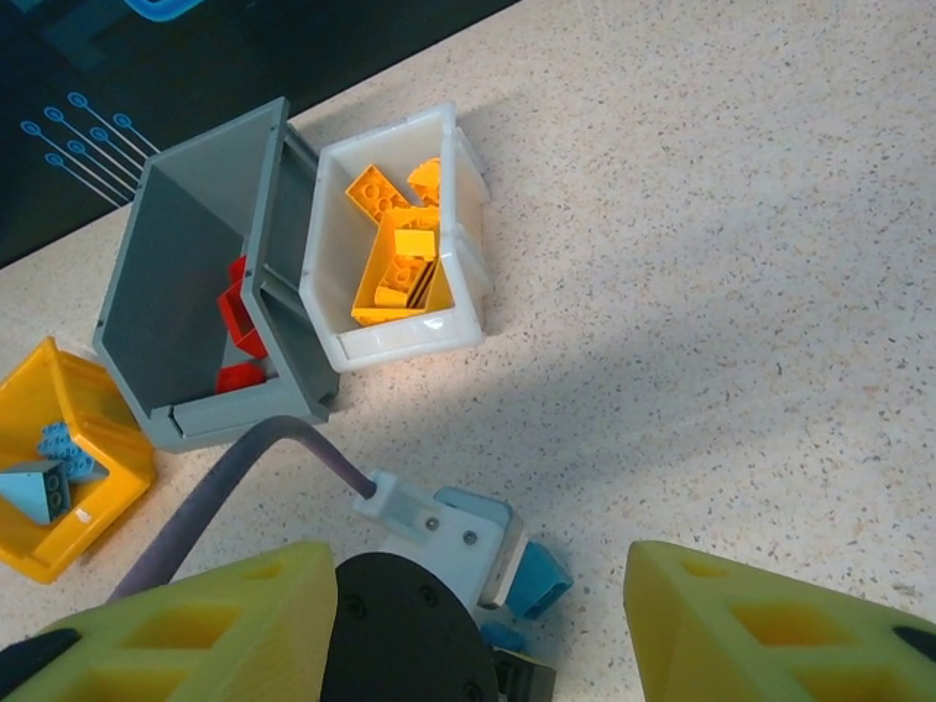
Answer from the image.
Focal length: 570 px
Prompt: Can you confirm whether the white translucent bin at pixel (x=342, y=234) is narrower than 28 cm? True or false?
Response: True

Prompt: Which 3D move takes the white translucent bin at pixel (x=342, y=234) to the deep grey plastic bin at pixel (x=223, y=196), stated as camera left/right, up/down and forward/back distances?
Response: Left by 12.9 cm; up by 5.2 cm; forward by 7.7 cm

